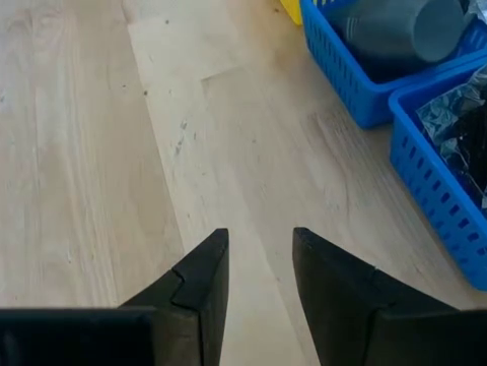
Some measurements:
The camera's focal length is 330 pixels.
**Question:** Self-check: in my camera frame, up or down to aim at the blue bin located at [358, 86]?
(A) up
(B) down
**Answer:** (A)

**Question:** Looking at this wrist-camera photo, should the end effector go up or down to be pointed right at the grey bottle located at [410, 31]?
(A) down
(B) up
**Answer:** (B)

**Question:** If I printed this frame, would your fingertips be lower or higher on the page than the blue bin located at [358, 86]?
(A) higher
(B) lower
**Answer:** (B)

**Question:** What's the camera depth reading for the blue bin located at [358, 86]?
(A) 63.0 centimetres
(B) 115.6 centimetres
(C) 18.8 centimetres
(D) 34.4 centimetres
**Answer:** (C)

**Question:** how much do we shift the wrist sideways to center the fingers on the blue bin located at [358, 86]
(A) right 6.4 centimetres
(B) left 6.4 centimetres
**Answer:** (A)

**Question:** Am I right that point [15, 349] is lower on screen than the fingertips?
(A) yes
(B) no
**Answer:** (A)

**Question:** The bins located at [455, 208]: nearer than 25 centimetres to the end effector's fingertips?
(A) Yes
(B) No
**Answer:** (A)

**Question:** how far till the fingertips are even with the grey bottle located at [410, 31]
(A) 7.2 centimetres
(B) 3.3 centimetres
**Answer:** (A)

